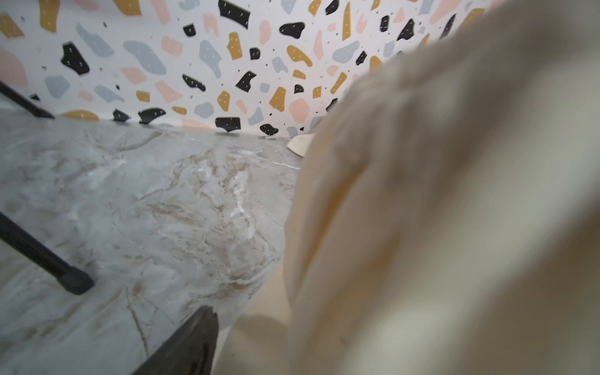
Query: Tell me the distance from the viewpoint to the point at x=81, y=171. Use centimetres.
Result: 29.3 cm.
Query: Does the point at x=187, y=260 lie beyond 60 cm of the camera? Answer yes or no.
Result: No.
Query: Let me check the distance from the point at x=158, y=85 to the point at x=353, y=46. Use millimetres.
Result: 395 mm.
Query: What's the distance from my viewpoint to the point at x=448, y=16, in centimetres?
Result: 47.7 cm.
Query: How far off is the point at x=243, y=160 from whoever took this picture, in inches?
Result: 16.2 in.
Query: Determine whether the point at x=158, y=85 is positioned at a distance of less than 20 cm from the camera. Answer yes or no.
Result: No.
